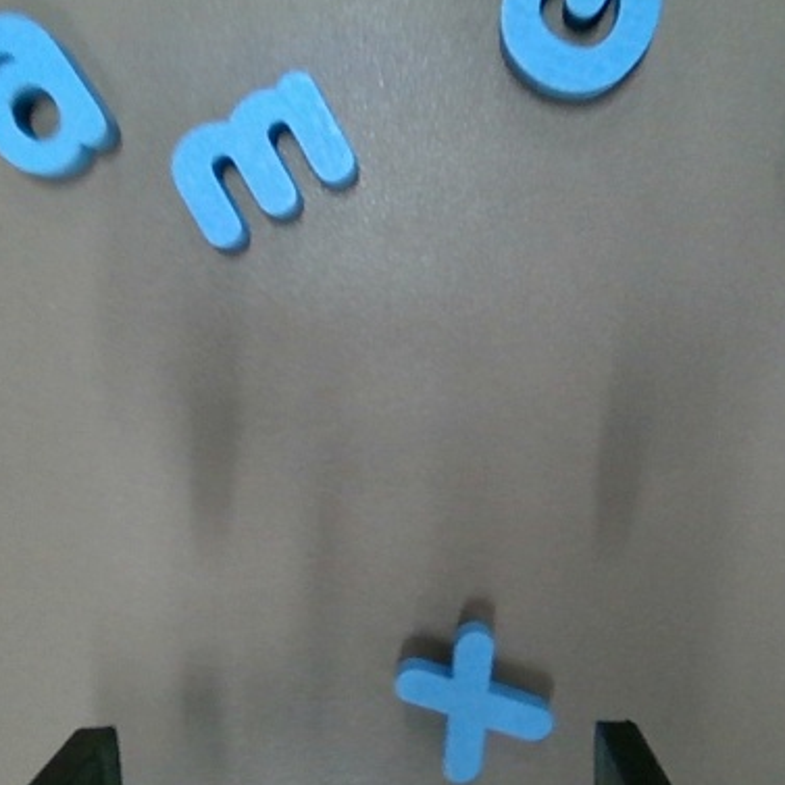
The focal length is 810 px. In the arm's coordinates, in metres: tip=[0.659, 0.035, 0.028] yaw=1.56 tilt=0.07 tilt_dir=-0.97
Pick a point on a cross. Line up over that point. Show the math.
Cross: at (461, 690)
Where the gripper would land: (373, 673)
Gap right in the image ≈ 0.021 m
Gap up in the image ≈ -0.002 m
Image right, in the arm's axes = (cos(yaw), sin(yaw)) = (cos(1.56), sin(1.56)) = (0.011, 1.000)
Image up, in the arm's axes = (-sin(yaw), cos(yaw)) = (-1.000, 0.011)
Move = gap right · image right + gap up · image up = 0.021 · (0.011, 1.000) + (-0.002) · (-1.000, 0.011) = (0.002, 0.021) m
Goal = tip + move = (0.659, 0.035) + (0.002, 0.021) = (0.661, 0.056) m
Length of the move = √(0.002² + 0.021²) = 0.021 m
Lined up before moving (within 0.02 m)? 0.021 ≥ 0.02, so no
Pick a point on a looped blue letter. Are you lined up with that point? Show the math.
Looped blue letter: at (7, 63)
Where the gripper would land: (373, 673)
Gap right in the image ≈ -0.073 m
Gap up in the image ≈ 0.138 m
Image right, in the arm's axes = (cos(yaw), sin(yaw)) = (cos(1.56), sin(1.56)) = (0.011, 1.000)
Image up, in the arm's axes = (-sin(yaw), cos(yaw)) = (-1.000, 0.011)
Move = gap right · image right + gap up · image up = -0.073 · (0.011, 1.000) + 0.138 · (-1.000, 0.011) = (-0.139, -0.071) m
Goal = tip + move = (0.659, 0.035) + (-0.139, -0.071) = (0.520, -0.036) m
Length of the move = √((-0.139)² + (-0.071)²) = 0.156 m
Lined up (within 0.02 m)? 0.156 ≥ 0.02, so no
